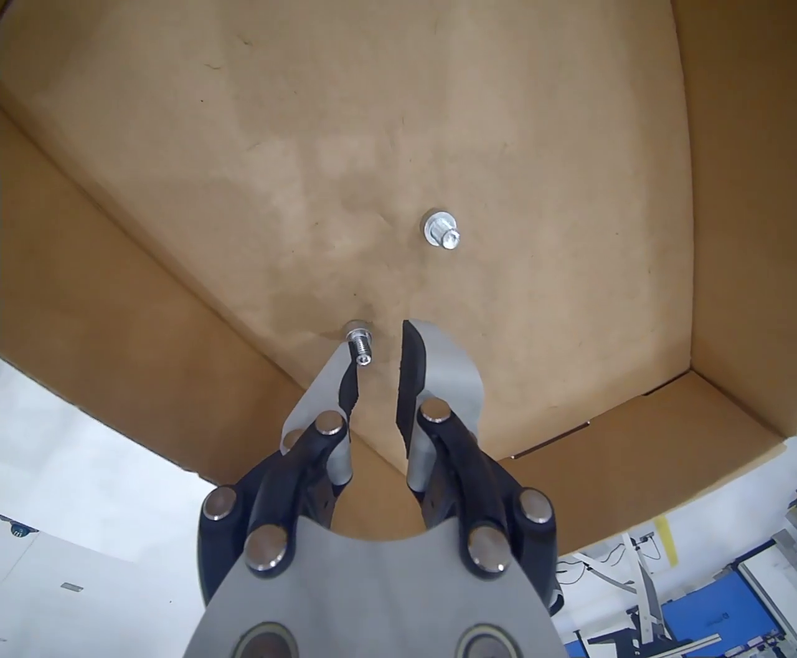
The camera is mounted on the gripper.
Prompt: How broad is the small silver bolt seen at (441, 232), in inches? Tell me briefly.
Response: Measured across, the small silver bolt seen at (441, 232) comes to 0.5 inches.

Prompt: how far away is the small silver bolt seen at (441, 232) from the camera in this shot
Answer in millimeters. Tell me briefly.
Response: Looking through the camera, the small silver bolt seen at (441, 232) is about 120 millimeters away.

